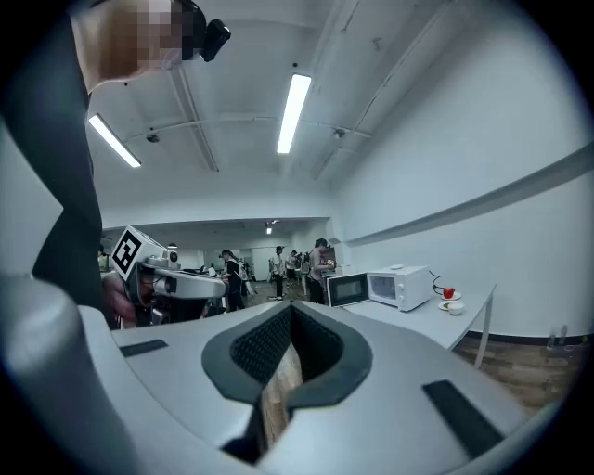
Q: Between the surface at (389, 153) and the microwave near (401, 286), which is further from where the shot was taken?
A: The surface at (389, 153)
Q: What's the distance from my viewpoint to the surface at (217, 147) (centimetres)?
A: 234.7 cm
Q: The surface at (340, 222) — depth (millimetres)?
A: 3416 mm
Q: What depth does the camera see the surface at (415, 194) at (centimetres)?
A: 146.1 cm
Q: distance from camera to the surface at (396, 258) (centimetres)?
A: 198.2 cm
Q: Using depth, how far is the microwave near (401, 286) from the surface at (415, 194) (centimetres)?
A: 143.3 cm
